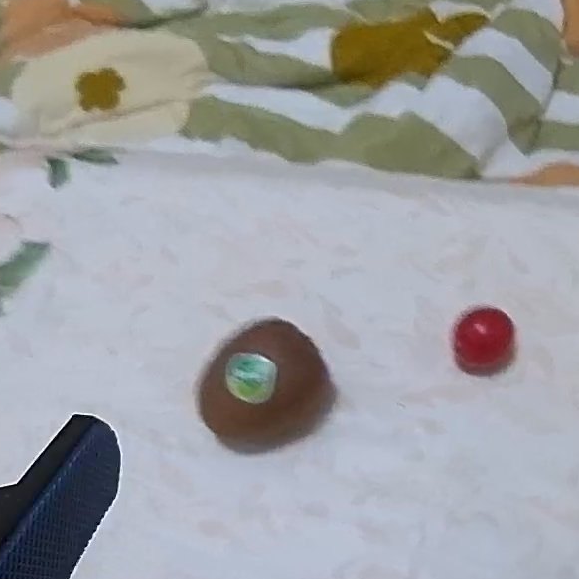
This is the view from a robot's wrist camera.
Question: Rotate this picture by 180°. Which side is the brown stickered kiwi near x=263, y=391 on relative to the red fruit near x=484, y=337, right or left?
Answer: right

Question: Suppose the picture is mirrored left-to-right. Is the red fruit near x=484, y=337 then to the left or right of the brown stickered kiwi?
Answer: left

